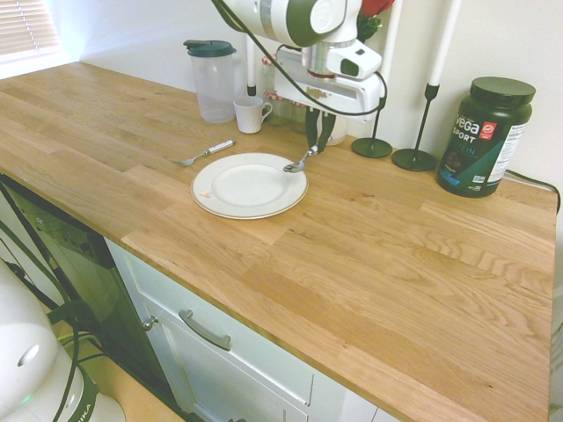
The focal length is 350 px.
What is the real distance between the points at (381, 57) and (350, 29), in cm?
6.8
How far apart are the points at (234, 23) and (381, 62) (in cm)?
23.4
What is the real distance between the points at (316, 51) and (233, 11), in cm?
13.5
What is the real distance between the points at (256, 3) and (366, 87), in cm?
20.3
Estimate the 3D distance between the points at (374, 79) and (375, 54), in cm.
3.8
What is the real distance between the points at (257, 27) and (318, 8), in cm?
9.5
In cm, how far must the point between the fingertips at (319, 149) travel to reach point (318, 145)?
1.1
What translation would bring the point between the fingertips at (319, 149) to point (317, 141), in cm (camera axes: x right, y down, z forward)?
-0.7, -1.2, -2.0
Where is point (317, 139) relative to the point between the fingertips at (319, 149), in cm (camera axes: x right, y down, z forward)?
-0.8, -1.5, -2.3
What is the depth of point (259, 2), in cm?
45.2
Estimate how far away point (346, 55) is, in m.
0.529
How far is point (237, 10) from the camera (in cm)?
48.5
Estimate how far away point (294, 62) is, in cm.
60.6
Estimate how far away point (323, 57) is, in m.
0.541
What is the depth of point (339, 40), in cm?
52.6
